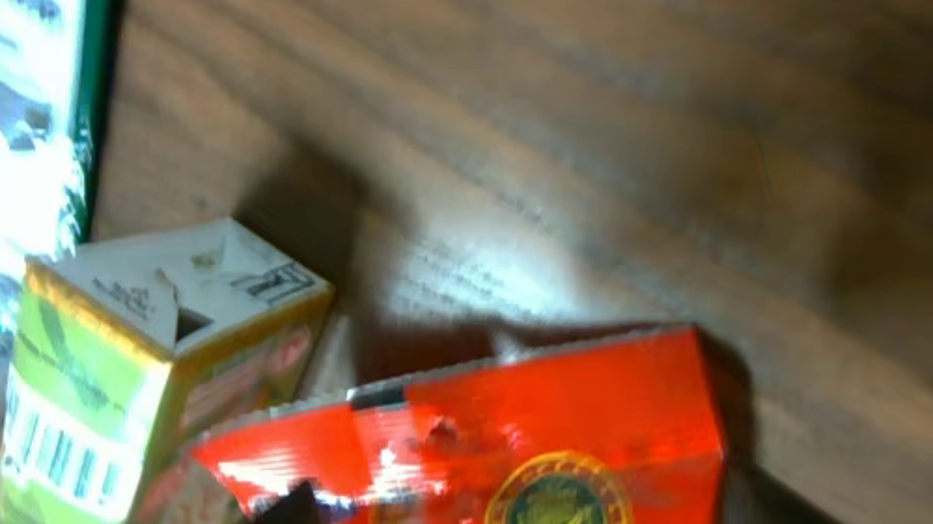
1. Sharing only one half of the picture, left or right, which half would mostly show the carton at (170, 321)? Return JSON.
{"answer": "left"}
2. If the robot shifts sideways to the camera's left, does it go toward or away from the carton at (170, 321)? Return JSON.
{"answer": "toward"}
